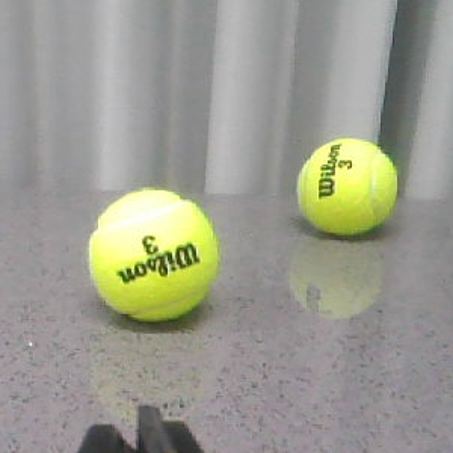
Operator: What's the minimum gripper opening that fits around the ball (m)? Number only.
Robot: 0.067
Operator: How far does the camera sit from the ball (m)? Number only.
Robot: 0.364
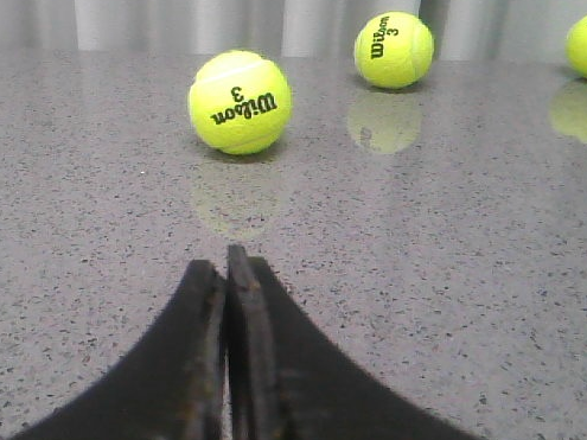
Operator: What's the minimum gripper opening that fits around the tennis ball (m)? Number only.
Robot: 0.068
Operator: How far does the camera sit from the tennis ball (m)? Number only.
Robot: 0.360
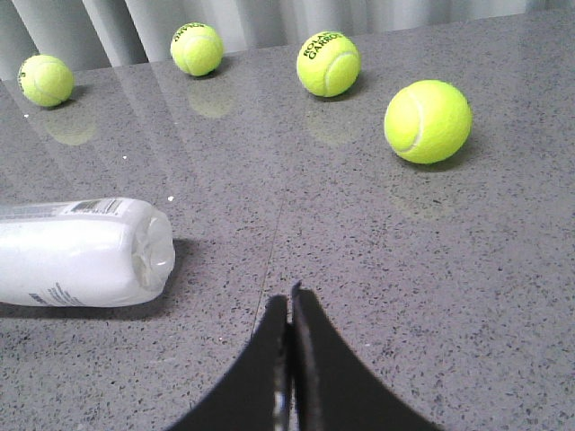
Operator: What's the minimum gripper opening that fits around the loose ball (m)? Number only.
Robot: 0.066
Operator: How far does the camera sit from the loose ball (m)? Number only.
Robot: 0.334
